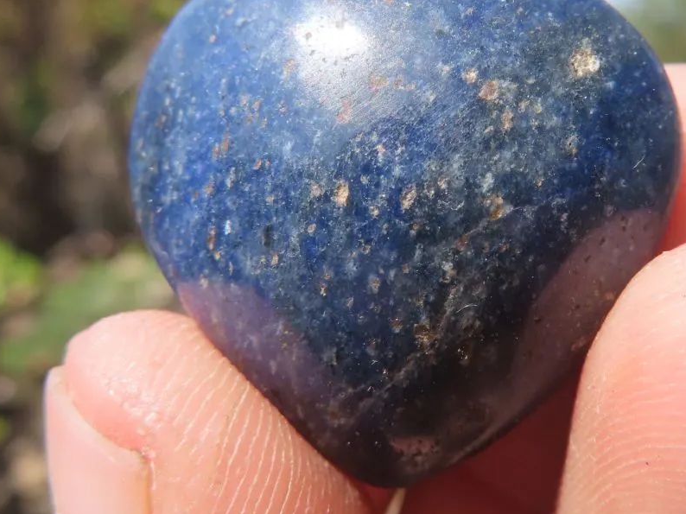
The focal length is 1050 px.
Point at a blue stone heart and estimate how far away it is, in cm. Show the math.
Position in the image: (399, 192)
Edges: (130, 154), (663, 230)
Apparent size = √((663 − 130)² + (230 − 154)²) = 538 px
Real size ≈ 3.0 cm
Distance from the camera = focal length × real size / apparent size = 1050 × 3.0 / 538 = 5.9 cm
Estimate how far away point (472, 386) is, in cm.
5.8
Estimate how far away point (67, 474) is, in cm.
6.1
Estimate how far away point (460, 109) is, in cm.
5.7
